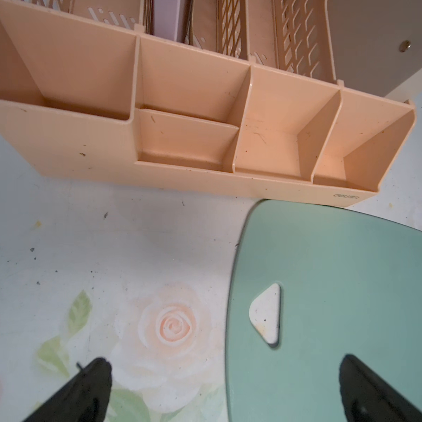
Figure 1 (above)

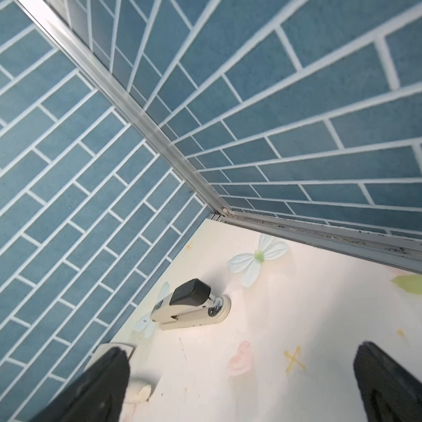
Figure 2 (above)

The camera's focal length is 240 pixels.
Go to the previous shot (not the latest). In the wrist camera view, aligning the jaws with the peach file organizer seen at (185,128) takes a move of 1.3 inches left and 2.5 inches up.
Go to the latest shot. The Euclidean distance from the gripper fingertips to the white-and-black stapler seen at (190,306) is 10.5 inches.
